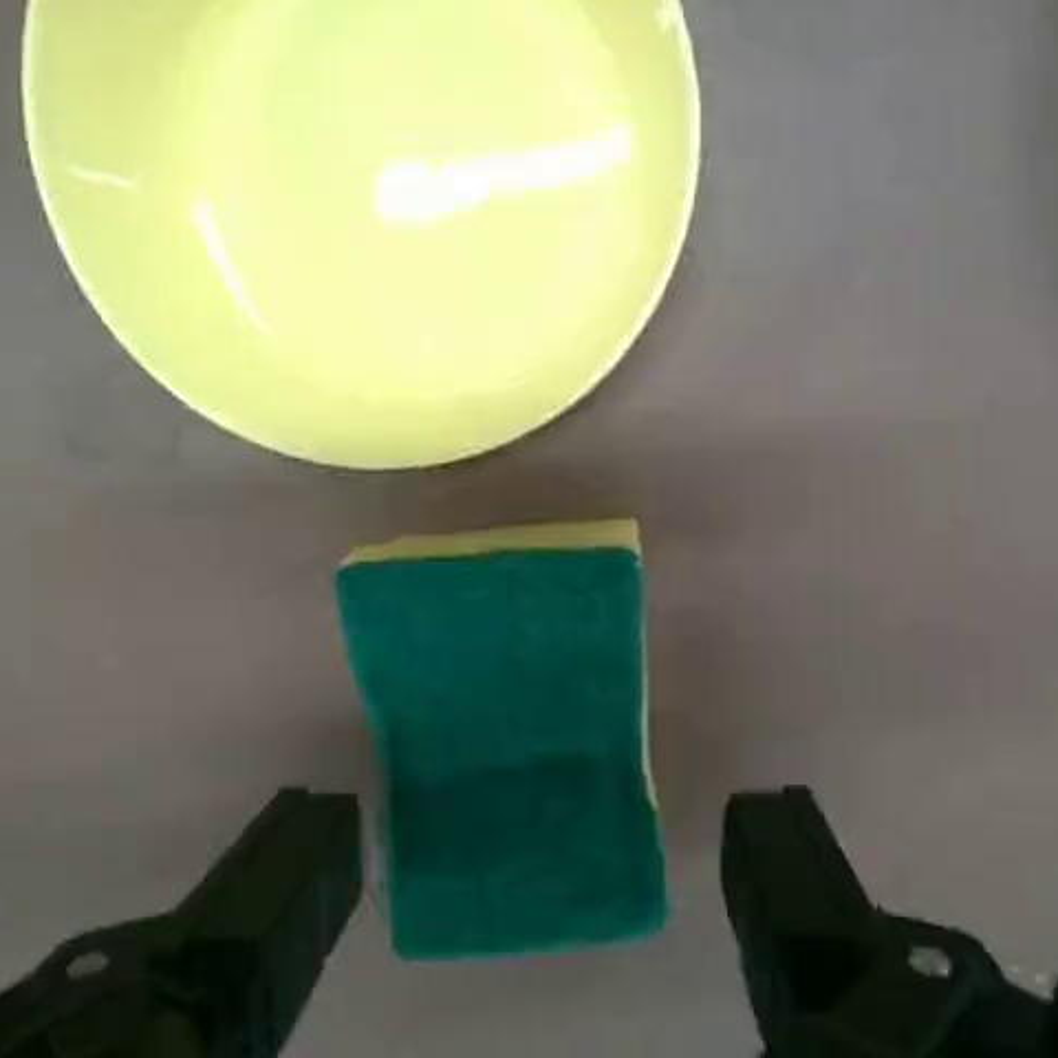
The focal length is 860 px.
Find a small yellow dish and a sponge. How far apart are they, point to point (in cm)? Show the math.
Small yellow dish: pixel (358, 210), depth ~ 19.0 cm
Sponge: pixel (503, 743), depth ~ 19.2 cm
Gap in the image plane ~ 12.4 cm
Depth gap = 19.2 - 19.0 = 0.2 cm
Distance = sqrt(gap in the image plane**2 + depth gap**2) = sqrt(12.4**2 + 0.2**2) = 12.4 cm
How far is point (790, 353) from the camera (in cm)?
20.4
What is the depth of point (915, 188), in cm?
19.6
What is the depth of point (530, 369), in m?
0.194
